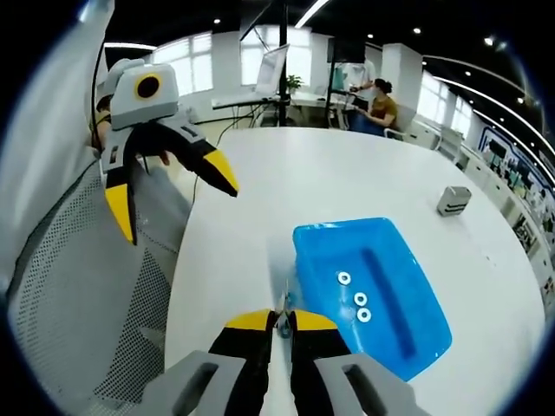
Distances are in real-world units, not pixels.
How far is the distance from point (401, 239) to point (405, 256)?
2.0cm

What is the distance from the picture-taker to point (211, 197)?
299mm

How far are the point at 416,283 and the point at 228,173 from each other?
211 mm

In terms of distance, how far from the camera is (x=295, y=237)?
17.0 cm

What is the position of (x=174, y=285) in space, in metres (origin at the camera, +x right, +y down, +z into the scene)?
(-0.121, 0.074, 0.178)

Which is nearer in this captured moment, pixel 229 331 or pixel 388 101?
pixel 229 331

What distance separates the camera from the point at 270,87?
588mm

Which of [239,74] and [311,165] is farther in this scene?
[239,74]

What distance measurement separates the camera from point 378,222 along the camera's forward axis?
0.19 meters

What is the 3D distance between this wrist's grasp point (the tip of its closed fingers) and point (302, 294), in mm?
62

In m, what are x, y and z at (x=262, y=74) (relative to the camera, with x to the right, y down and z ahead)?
(-0.082, -0.697, 0.662)

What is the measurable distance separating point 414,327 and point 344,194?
0.25m

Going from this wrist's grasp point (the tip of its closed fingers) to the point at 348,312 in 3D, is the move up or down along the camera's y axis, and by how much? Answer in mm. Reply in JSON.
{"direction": "down", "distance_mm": 31}

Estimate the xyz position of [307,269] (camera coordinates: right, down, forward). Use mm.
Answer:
(23, 41, 150)

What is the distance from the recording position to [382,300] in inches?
6.63

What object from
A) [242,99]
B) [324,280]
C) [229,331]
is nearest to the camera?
[229,331]

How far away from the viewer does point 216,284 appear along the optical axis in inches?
7.28

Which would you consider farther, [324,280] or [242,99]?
[242,99]

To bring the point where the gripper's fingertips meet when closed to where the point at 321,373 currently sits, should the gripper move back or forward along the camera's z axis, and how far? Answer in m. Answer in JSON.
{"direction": "back", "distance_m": 0.082}

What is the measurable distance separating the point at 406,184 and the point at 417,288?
33.2 cm

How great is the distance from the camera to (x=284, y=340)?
0.478 ft

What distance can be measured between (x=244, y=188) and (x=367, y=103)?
7.581ft

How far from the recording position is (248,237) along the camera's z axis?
238 millimetres

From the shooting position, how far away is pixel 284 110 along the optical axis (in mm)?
745

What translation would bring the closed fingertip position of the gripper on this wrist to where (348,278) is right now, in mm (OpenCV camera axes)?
(73, 2, 63)

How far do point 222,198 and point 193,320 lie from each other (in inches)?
7.94

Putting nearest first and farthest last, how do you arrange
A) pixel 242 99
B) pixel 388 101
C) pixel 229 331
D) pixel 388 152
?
pixel 229 331, pixel 388 152, pixel 242 99, pixel 388 101
